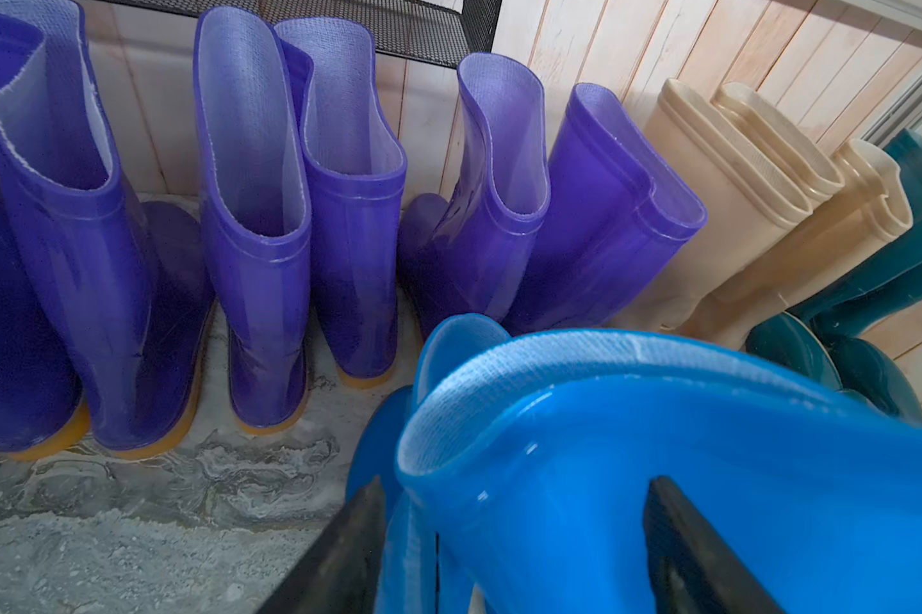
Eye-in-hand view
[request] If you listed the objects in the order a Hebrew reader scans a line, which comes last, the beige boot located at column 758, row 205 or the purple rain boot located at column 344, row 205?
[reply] the purple rain boot
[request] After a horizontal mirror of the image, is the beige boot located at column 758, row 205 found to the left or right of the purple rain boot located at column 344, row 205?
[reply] left
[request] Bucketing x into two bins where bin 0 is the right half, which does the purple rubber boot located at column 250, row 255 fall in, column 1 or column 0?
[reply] column 1
